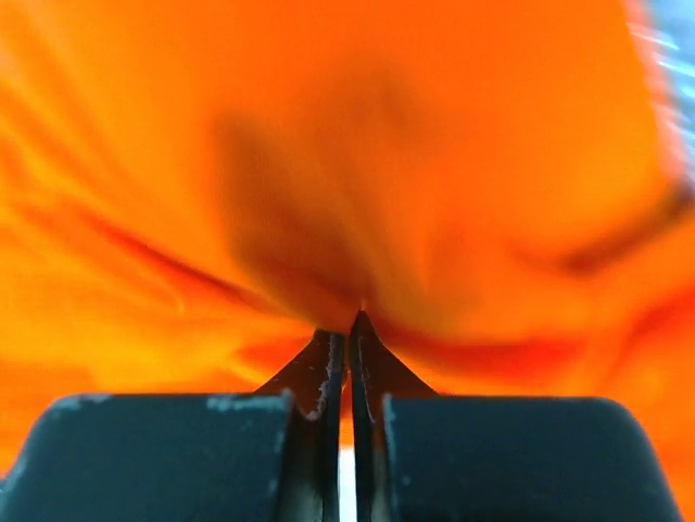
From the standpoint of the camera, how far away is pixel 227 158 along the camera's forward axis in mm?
124

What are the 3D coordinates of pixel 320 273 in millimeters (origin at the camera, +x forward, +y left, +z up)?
(144, 10, -3)

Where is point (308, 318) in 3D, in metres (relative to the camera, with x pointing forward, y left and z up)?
(0.147, 0.015, -0.018)

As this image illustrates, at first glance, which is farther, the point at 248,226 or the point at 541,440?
the point at 248,226

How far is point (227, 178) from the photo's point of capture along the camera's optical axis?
4.97 inches

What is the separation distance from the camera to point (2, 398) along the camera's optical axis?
163 millimetres

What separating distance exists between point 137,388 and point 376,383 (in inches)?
4.69

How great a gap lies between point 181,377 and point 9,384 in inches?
2.71

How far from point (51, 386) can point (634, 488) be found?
19.4 centimetres

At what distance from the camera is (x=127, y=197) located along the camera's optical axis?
12.8 centimetres

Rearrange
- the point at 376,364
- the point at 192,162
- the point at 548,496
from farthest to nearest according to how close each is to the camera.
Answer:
the point at 192,162, the point at 376,364, the point at 548,496

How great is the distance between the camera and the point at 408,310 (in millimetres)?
149

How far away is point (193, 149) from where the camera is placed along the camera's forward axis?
0.12 meters

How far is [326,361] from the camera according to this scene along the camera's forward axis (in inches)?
3.90

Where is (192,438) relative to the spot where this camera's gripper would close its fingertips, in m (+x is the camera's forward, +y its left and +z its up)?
(-0.117, 0.010, 0.006)

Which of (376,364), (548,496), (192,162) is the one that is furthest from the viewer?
(192,162)

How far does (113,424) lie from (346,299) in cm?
11.7

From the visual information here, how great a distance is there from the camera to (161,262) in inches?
5.45

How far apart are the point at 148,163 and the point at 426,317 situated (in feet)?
0.33

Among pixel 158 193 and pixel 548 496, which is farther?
pixel 158 193

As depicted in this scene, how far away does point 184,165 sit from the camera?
0.12 meters

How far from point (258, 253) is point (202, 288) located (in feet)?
0.08

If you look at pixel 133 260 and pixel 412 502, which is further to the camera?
pixel 133 260

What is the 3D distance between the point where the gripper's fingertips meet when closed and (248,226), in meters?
0.05

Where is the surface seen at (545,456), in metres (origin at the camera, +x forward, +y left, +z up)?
(0.031, -0.014, -0.014)

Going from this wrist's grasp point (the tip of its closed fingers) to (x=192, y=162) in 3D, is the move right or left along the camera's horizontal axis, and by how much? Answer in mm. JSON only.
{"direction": "left", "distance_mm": 45}
